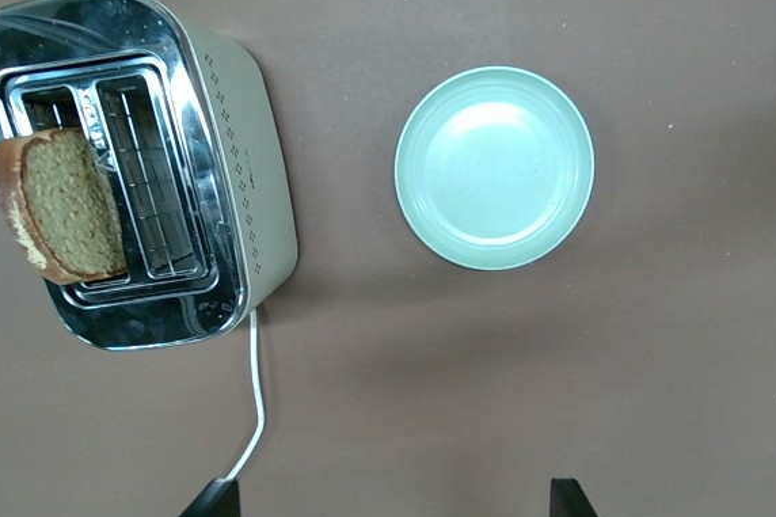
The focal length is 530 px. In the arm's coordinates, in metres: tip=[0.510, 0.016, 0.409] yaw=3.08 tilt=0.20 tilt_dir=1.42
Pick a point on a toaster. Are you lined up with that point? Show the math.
Toaster: at (168, 101)
Spot straight below the gripper: (426, 240)
Gap right in the image ~ -0.168 m
Gap up in the image ~ 0.132 m
Image right, in the arm's axes = (cos(yaw), sin(yaw)) = (cos(3.08), sin(3.08)) = (-0.998, 0.062)
Image up, in the arm's axes = (-sin(yaw), cos(yaw)) = (-0.062, -0.998)
Move = gap right * image right + gap up * image up = -0.168 * (-0.998, 0.062) + 0.132 * (-0.062, -0.998) = (0.159, -0.142) m
New position = tip + move = (0.510, 0.016) + (0.159, -0.142) = (0.669, -0.126) m
Length of the move = sqrt(0.159**2 + (-0.142)**2) = 0.213 m
Lined up (within 0.02 m)? 0.213 >= 0.02, so no
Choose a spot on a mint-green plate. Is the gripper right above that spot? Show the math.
Mint-green plate: at (494, 155)
Spot straight below the gripper: (426, 240)
Gap right in the image ~ 0.071 m
Gap up in the image ~ 0.084 m
Image right, in the arm's axes = (cos(yaw), sin(yaw)) = (cos(3.08), sin(3.08)) = (-0.998, 0.062)
Image up, in the arm's axes = (-sin(yaw), cos(yaw)) = (-0.062, -0.998)
Move = gap right * image right + gap up * image up = 0.071 * (-0.998, 0.062) + 0.084 * (-0.062, -0.998) = (-0.076, -0.079) m
New position = tip + move = (0.510, 0.016) + (-0.076, -0.079) = (0.434, -0.063) m
Length of the move = sqrt((-0.076)**2 + (-0.079)**2) = 0.110 m
Lined up (within 0.02 m)? 0.110 >= 0.02, so no
